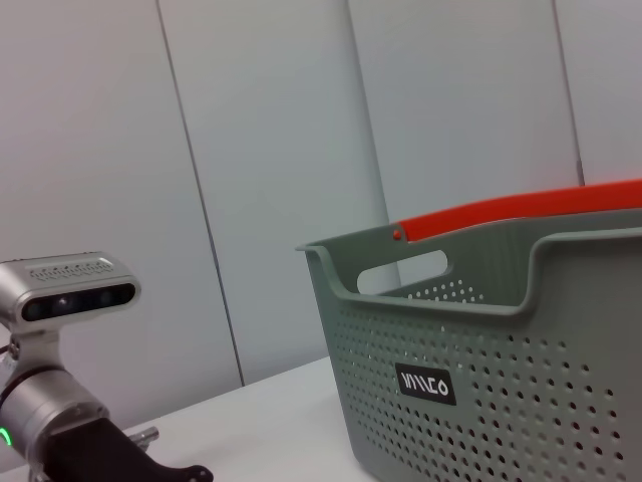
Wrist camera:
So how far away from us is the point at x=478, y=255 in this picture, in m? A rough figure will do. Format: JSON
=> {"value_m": 0.62}
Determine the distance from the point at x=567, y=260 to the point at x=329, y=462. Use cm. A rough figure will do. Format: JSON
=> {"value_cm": 35}
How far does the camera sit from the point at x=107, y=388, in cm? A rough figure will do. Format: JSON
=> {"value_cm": 80}
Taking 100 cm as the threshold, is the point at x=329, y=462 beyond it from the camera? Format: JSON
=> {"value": false}
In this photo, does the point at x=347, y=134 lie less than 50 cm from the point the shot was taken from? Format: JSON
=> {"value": false}
